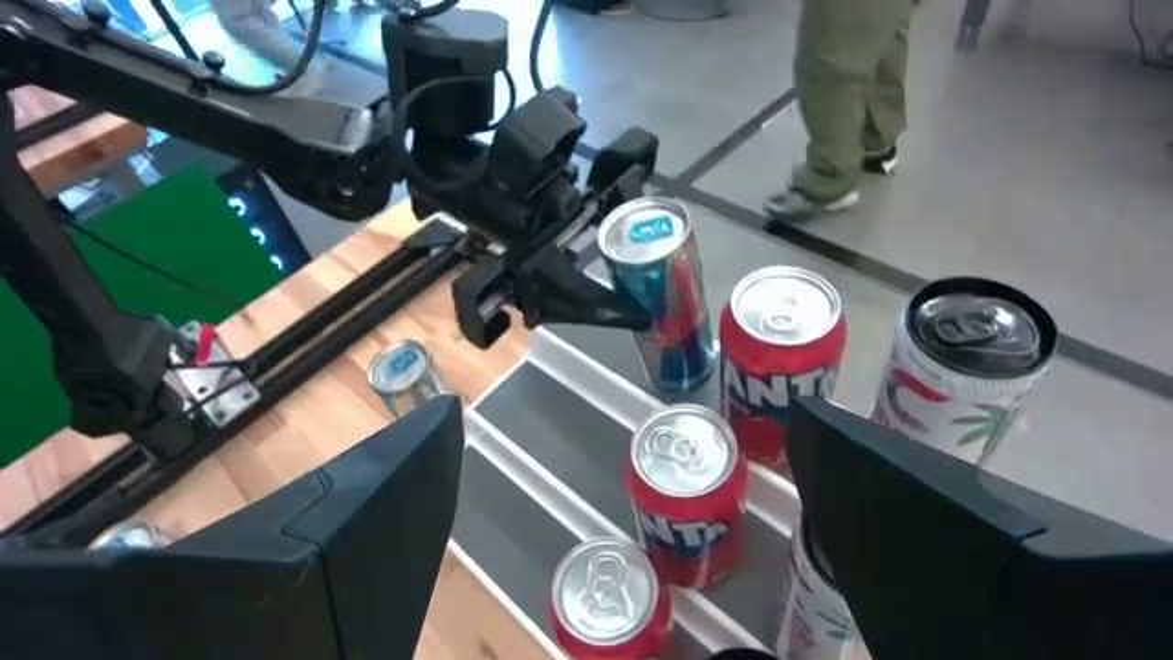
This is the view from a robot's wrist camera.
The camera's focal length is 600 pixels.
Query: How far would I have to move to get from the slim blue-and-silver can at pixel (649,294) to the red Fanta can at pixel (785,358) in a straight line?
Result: Around 8.0 cm, point to point.
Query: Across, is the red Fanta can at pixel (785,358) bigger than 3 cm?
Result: yep
